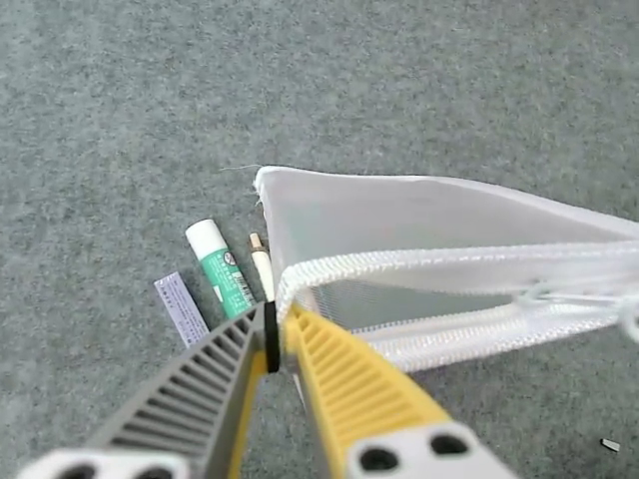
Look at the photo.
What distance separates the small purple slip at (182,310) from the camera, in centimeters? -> 26.5 centimeters
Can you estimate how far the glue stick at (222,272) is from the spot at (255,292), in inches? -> 1.2 inches
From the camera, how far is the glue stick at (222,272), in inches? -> 10.8 inches
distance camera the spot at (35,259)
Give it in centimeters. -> 27.0 centimeters
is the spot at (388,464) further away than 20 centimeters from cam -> no
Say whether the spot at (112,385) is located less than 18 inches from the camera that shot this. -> yes
